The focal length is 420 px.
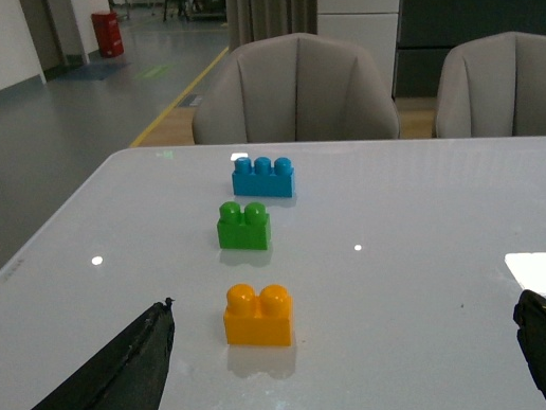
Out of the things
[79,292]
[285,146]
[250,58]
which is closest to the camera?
[79,292]

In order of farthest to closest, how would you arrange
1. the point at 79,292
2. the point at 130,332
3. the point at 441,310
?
1. the point at 79,292
2. the point at 441,310
3. the point at 130,332

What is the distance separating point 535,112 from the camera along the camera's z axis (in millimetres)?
997

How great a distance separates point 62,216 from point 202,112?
42.4 cm

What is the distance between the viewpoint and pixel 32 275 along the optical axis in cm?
55.2

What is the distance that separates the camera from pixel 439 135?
97.7 centimetres

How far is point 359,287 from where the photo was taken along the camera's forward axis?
1.598 ft

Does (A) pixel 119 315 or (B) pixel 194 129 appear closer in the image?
(A) pixel 119 315

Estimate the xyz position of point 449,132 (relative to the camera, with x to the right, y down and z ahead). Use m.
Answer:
(0.415, -0.170, 0.974)

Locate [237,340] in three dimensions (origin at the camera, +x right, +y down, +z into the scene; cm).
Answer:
(-3.5, 13.4, 42.0)

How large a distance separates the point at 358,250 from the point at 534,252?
8.84 inches

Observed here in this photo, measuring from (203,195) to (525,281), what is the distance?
0.48 m

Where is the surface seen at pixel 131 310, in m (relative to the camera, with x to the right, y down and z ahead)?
(-0.158, 0.118, 0.479)

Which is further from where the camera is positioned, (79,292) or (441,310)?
(79,292)

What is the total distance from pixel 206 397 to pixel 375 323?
0.18m

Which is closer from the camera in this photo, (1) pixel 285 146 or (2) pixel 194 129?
(1) pixel 285 146

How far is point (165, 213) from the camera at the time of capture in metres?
0.66

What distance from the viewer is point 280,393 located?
1.222 feet

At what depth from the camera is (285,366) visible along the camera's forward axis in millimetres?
397

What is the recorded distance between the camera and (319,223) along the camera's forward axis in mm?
611

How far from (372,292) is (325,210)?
0.635ft

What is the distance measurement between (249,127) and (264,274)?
0.61m

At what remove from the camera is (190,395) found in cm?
37.7
